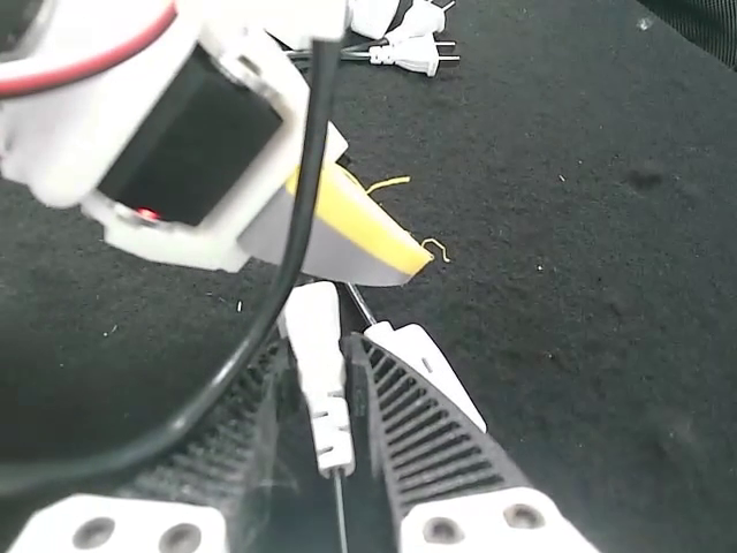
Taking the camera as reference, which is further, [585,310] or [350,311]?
[585,310]

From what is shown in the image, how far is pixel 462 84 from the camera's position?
30.9cm

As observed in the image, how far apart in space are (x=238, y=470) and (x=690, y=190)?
0.987 feet

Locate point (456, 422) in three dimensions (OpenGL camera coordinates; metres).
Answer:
(0.017, -0.029, -0.098)

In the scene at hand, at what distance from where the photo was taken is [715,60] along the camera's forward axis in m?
0.374

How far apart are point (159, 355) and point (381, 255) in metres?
0.114

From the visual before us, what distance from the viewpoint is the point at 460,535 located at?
0.244ft

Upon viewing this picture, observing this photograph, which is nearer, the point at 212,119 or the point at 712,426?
the point at 212,119

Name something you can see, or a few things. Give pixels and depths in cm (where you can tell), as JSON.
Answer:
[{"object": "slim white plug", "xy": [319, 386], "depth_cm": 12.4}, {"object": "white socket block", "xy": [425, 366]}]

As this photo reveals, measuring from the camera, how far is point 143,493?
3.23 inches

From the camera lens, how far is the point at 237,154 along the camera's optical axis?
0.300 ft

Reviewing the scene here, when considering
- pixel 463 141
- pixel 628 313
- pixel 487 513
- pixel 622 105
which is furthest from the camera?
pixel 622 105

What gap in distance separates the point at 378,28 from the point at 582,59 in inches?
5.41

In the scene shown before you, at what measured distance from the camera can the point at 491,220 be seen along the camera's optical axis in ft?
0.843

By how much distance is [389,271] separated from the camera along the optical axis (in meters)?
0.130

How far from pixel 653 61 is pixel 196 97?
1.226 ft

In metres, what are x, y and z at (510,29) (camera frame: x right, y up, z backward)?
(0.098, 0.159, -0.349)

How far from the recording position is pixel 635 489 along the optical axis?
0.662 ft
